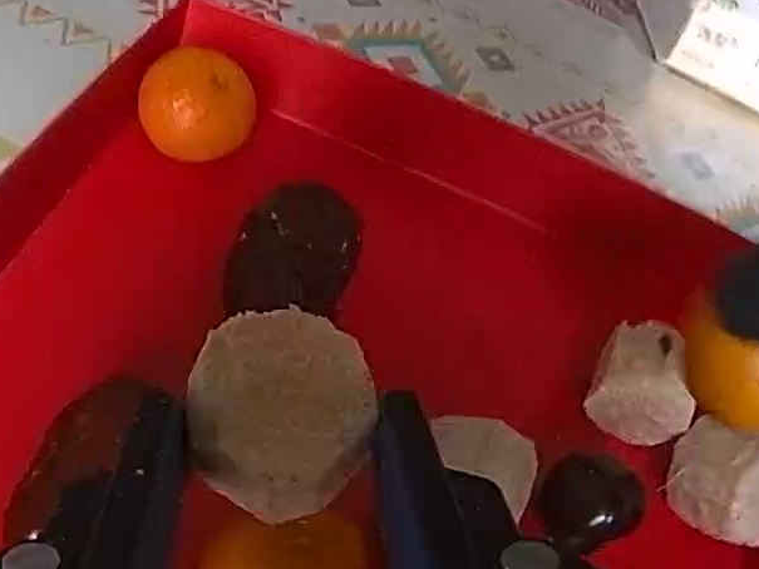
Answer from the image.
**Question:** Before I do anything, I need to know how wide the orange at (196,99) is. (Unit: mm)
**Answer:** Approx. 35 mm

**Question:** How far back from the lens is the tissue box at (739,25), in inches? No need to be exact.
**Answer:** Approx. 15 in

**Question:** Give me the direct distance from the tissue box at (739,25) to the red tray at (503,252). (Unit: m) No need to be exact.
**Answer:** Approx. 0.25 m

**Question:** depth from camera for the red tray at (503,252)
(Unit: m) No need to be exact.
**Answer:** Approx. 0.25 m

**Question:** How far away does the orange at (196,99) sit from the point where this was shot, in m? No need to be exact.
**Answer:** Approx. 0.23 m

